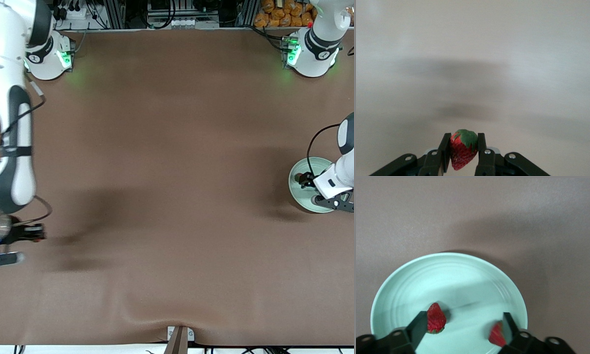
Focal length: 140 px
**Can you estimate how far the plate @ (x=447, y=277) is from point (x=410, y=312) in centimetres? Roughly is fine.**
~7 centimetres.

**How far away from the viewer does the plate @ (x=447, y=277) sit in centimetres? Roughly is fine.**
~19 centimetres.

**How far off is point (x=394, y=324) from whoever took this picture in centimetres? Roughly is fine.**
~19 centimetres.

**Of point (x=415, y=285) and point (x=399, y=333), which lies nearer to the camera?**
Point (x=399, y=333).

